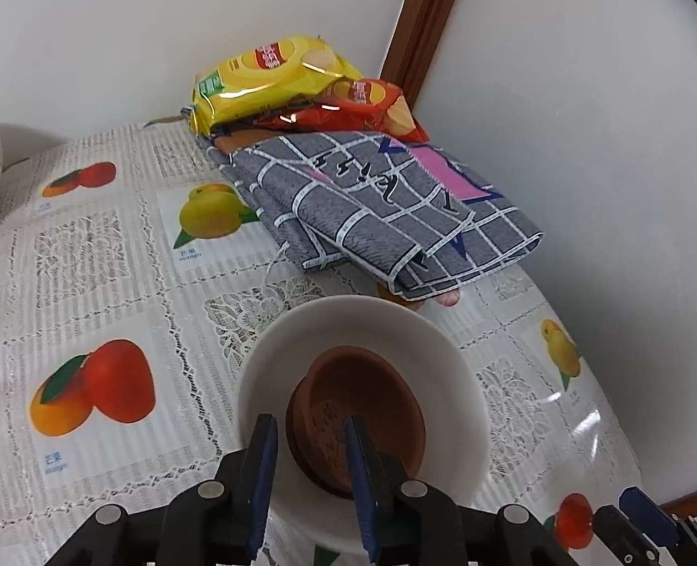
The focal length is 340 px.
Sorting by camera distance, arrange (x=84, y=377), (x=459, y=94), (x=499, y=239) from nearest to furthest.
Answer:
(x=84, y=377)
(x=499, y=239)
(x=459, y=94)

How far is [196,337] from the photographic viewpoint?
0.629 ft

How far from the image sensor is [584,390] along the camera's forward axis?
10.19 inches

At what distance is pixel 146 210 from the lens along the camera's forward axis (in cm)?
24.8

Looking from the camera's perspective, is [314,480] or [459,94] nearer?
[314,480]

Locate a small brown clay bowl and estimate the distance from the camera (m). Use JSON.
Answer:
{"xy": [372, 397], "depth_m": 0.160}

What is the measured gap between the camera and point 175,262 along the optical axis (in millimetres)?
225

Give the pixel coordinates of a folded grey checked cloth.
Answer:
(383,214)

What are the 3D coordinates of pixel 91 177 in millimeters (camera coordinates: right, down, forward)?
(-251, -120, 262)

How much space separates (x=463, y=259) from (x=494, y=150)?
11.40 inches

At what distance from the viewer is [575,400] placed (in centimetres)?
24.8

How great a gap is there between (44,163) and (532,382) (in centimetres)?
55.5

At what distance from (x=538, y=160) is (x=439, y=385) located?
0.407m

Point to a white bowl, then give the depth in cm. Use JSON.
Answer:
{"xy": [433, 353], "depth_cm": 17.6}

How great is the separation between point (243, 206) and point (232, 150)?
0.282 ft

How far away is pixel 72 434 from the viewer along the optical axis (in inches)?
5.06

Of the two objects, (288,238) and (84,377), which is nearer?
(84,377)

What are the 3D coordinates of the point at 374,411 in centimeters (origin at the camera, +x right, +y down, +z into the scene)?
(1.4, 6.2, 15.8)

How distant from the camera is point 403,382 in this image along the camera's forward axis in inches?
6.54

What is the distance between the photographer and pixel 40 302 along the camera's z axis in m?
0.167
